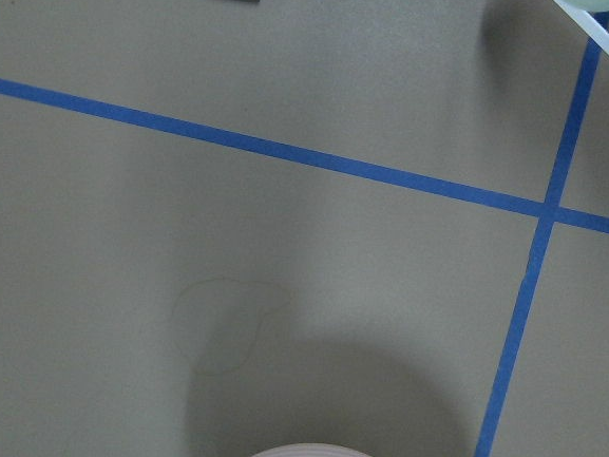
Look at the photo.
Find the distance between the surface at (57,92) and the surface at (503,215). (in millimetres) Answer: Around 308 mm.
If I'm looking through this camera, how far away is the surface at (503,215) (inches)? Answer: Depth: 12.5 in.
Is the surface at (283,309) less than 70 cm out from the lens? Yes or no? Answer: yes
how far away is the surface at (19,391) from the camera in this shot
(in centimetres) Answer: The depth is 35.0 cm.
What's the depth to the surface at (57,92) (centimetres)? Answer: Looks like 32.8 cm.
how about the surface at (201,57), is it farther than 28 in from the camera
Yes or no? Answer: no
